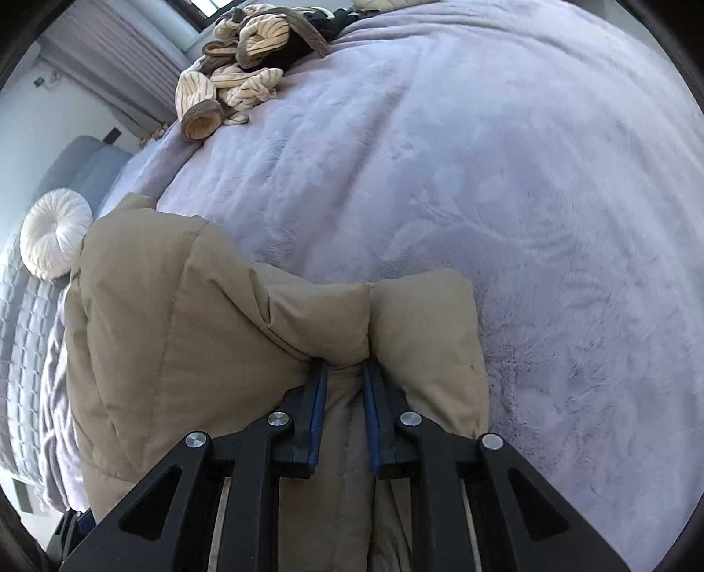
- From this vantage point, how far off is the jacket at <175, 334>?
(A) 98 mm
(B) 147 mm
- (A) 98 mm
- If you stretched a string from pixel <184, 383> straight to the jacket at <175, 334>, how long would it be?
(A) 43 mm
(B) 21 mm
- (B) 21 mm
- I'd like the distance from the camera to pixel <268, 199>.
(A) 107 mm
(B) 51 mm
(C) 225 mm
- (C) 225 mm
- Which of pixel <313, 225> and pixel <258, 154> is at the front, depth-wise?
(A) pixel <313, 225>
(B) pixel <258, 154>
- (A) pixel <313, 225>
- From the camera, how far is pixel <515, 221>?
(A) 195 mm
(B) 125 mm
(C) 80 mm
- (B) 125 mm
